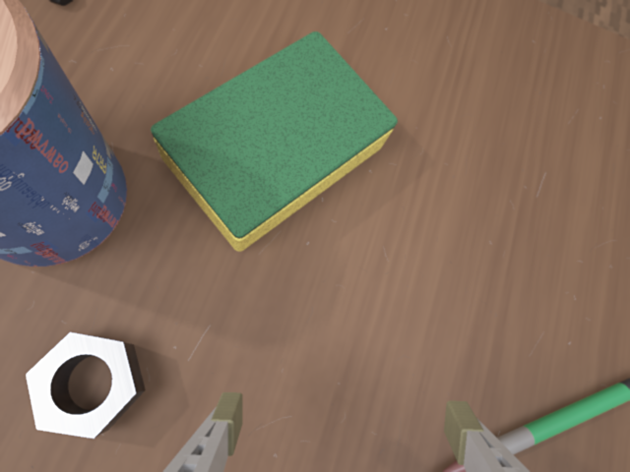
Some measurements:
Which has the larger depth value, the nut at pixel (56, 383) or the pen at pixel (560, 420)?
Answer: pen
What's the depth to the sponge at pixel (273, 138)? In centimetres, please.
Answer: 21.4
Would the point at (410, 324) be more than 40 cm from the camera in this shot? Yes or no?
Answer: No.
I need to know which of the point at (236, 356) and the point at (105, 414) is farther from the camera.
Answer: point at (236, 356)
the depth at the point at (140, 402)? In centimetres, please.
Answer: 19.9
